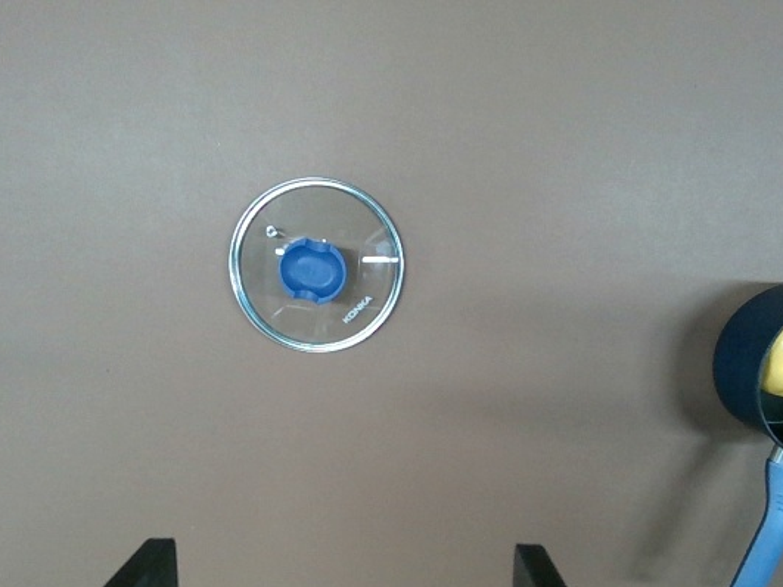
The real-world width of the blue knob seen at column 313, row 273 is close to 0.06 metres.
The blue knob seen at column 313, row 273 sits 0.52 metres from the camera.
